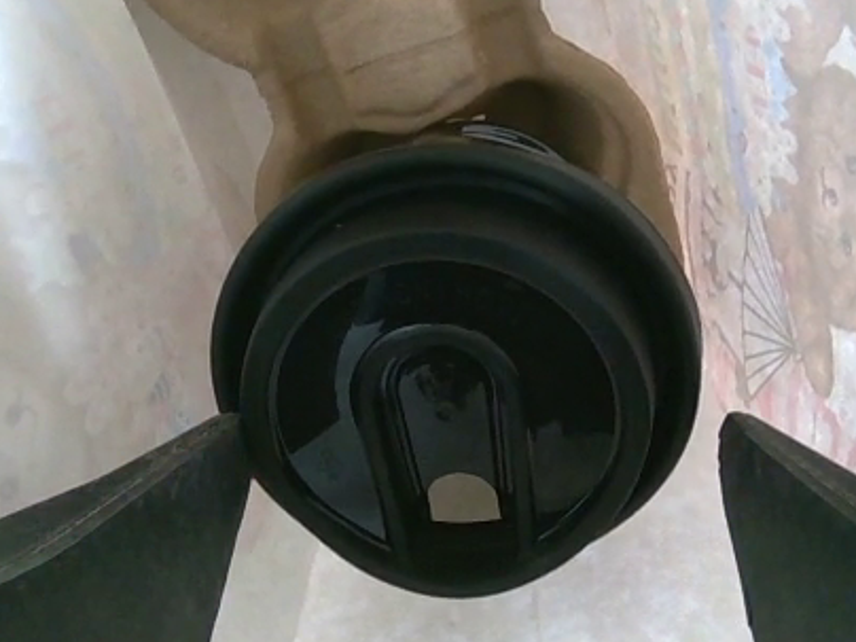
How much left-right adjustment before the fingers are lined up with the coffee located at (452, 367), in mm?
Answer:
Looks like 5 mm left.
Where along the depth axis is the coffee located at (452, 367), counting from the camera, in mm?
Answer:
It's 134 mm away.
